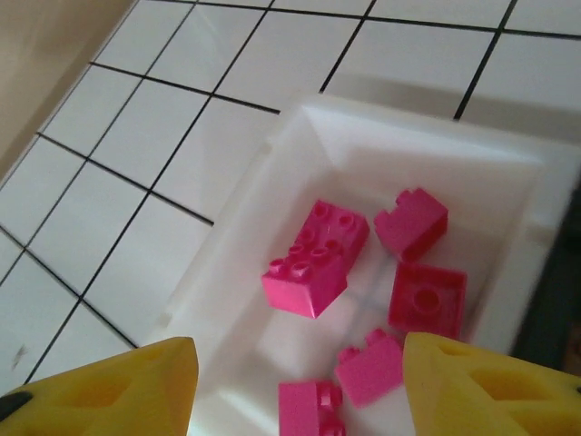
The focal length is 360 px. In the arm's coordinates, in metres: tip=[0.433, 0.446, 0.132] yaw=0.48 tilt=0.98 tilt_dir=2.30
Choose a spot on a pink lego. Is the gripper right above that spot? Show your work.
Pink lego: at (368, 372)
Spot straight below the gripper: (358, 373)
Gap right in the picture: about 0.004 m
Gap up in the picture: about 0.000 m
Picture right, in the arm's axes = (cos(yaw), sin(yaw)) = (cos(0.48), sin(0.48)) = (0.887, 0.462)
Picture up, in the arm's axes = (-sin(yaw), cos(yaw)) = (-0.462, 0.887)
Move = gap right * picture right + gap up * picture up = 0.004 * (0.887, 0.462) + 0.000 * (-0.462, 0.887) = (0.004, 0.002) m
New position = tip + move = (0.433, 0.446) + (0.004, 0.002) = (0.437, 0.448) m
Distance to move = sqrt(0.004^2 + 0.002^2) = 0.004 m
Lined up (within 0.02 m)? 0.004 < 0.02, so yes
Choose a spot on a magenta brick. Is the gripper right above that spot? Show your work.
Magenta brick: at (307, 403)
Spot straight below the gripper: (358, 373)
Gap right in the picture: about -0.025 m
Gap up in the picture: about -0.011 m
Picture right, in the arm's axes = (cos(yaw), sin(yaw)) = (cos(0.48), sin(0.48)) = (0.887, 0.462)
Picture up, in the arm's axes = (-sin(yaw), cos(yaw)) = (-0.462, 0.887)
Move = gap right * picture right + gap up * picture up = -0.025 * (0.887, 0.462) + (-0.011) * (-0.462, 0.887) = (-0.017, -0.021) m
New position = tip + move = (0.433, 0.446) + (-0.017, -0.021) = (0.416, 0.425) m
Distance to move = sqrt((-0.017)^2 + (-0.021)^2) = 0.027 m
Lined up (within 0.02 m)? 0.027 >= 0.02, so no
